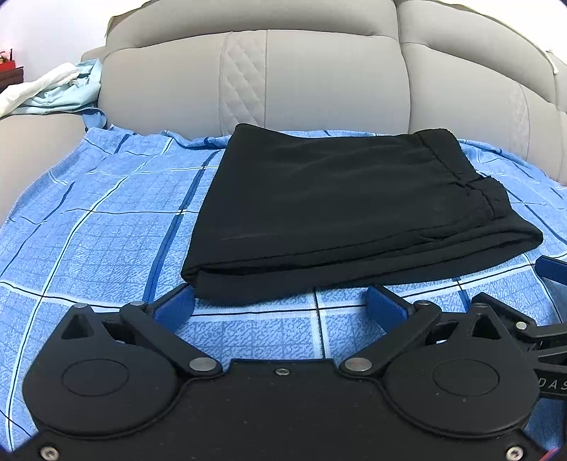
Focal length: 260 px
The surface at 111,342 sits 6 centimeters from the camera.
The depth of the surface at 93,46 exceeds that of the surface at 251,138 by 25 centimeters.
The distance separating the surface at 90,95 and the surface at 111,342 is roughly 60 centimeters.
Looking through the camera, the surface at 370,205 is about 19 centimeters away.
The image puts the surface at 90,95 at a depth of 41 centimeters.
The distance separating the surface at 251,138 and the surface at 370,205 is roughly 17 centimeters.
